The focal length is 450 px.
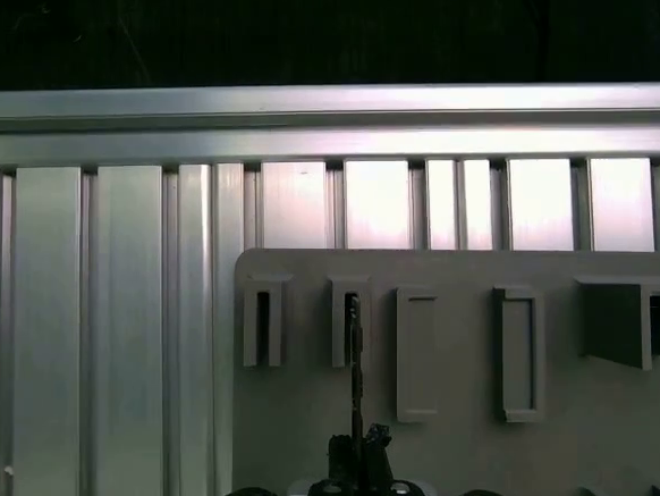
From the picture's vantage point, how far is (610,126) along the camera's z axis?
22.2 cm

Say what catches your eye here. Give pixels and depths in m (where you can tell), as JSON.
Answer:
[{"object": "ribbed metal table", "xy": [96, 354], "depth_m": 0.206}, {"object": "stick", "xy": [355, 366]}]

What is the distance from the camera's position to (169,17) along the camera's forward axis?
102.1 centimetres

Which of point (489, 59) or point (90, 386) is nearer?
point (90, 386)

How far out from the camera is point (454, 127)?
0.718ft

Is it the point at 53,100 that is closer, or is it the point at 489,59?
the point at 53,100

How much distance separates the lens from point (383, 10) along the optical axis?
1.04 m

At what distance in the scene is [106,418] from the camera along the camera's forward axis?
205 millimetres

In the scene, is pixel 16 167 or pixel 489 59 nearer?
pixel 16 167

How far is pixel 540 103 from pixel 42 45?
1156mm

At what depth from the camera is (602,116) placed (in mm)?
222

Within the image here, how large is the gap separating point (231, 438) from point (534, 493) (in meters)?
0.14

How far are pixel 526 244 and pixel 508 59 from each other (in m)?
0.98

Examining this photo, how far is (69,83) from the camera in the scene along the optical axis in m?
1.01

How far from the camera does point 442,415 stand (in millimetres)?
204

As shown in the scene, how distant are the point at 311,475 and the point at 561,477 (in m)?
0.12

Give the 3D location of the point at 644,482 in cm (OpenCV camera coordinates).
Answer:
(14.4, 10.8, 20.4)

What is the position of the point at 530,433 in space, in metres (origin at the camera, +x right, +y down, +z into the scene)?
(0.092, 0.085, 0.204)
